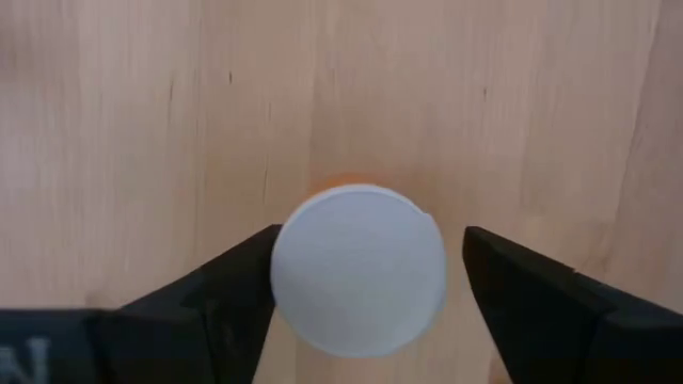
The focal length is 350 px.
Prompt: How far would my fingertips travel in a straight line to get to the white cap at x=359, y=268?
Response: Looks like 2.2 cm.

